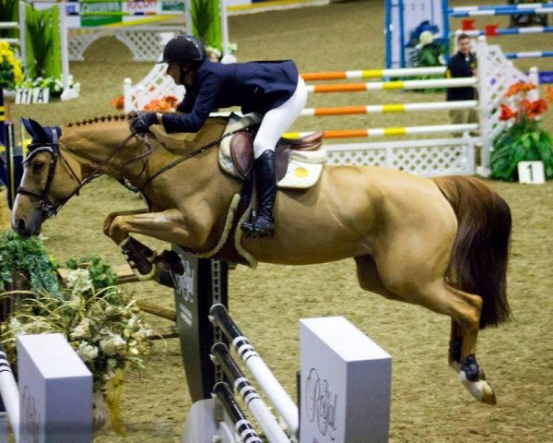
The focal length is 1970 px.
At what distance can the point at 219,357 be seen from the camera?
8089 mm

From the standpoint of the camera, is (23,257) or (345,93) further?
(345,93)

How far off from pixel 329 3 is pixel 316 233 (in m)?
30.4

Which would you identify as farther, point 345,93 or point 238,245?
point 345,93

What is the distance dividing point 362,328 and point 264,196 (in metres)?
3.10

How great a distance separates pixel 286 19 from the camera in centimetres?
3616

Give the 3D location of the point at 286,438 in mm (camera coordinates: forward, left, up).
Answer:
(5952, -29, -657)

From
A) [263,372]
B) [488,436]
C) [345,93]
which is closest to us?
[263,372]

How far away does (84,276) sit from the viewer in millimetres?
9136

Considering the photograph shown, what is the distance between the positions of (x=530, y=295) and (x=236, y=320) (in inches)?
79.2

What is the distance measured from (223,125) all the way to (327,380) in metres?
4.77

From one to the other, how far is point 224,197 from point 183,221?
0.78 ft

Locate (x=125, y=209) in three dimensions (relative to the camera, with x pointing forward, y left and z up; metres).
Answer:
(17.38, 1.33, 0.11)

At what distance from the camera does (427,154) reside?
1971cm

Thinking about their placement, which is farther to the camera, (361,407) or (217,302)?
(217,302)

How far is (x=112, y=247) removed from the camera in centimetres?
1526

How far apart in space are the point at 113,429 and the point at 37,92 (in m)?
18.5

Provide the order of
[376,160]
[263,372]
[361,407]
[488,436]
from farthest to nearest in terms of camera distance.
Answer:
[376,160] > [488,436] > [263,372] > [361,407]

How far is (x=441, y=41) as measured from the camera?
27745 mm

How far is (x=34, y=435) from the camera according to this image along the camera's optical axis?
173 inches

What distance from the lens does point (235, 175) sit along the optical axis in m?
8.84

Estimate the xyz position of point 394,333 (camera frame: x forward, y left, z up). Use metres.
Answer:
(11.47, -0.69, -0.65)

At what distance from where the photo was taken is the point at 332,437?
14.2ft
